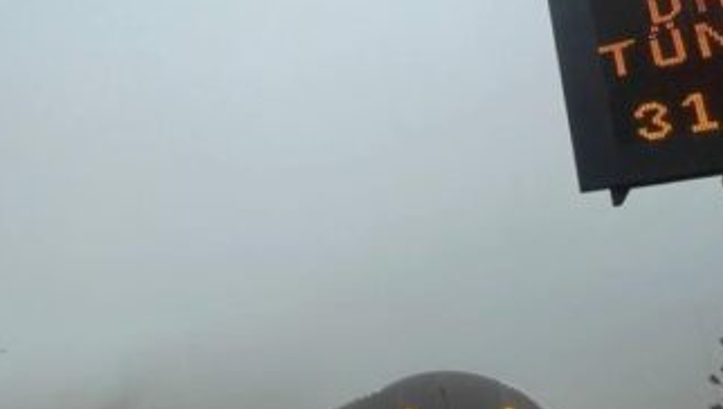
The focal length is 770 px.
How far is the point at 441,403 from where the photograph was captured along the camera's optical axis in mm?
44842

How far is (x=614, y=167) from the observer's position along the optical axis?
6.73m

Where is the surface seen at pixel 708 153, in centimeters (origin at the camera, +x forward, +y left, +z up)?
(650, -260, 38)

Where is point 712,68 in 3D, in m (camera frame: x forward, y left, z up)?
(6.86, -2.78, 1.10)

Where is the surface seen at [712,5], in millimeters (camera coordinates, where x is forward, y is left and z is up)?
(7154, -2892, 1681)

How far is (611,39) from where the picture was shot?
7365 mm

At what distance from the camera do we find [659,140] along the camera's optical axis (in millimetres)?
6717

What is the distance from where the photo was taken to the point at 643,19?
737cm

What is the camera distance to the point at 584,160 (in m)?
6.83

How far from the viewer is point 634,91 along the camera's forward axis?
703 centimetres

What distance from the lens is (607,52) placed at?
731 cm

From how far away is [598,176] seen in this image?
675 centimetres
